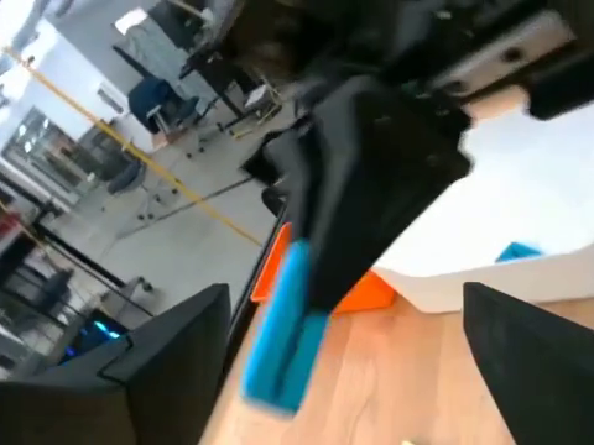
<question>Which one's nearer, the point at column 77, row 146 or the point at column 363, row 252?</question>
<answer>The point at column 363, row 252.</answer>
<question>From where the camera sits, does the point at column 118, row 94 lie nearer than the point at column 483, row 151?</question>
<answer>No.</answer>
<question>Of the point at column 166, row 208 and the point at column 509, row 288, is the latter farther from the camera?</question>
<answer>No.</answer>
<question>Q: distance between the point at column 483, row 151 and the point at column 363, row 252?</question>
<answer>25.8 cm.</answer>
